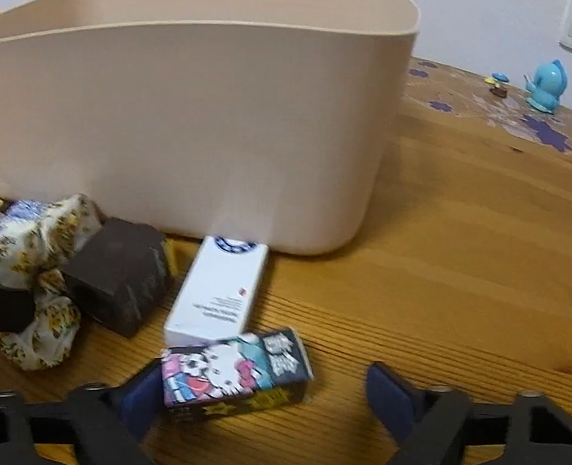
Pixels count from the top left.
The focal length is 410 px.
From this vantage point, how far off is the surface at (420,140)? Approximately 317mm
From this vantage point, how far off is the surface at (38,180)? Approximately 198mm
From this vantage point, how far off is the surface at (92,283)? Approximately 150mm
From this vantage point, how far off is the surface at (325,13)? Approximately 282mm
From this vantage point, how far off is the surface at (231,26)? Approximately 123mm
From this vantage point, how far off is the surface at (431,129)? Approximately 338mm
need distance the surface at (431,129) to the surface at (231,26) Approximately 260mm
